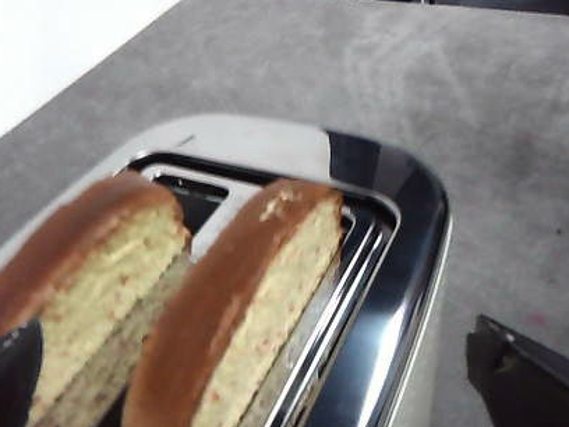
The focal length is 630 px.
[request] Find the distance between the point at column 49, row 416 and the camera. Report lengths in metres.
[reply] 0.089 metres
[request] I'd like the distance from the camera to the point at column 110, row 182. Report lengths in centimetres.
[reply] 20.0 centimetres
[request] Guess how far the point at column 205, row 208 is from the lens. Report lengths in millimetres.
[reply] 245 millimetres
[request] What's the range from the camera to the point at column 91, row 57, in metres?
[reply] 0.745 metres
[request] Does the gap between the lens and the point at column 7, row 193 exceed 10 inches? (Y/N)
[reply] Y
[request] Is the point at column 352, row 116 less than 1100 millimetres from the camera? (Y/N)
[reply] Y
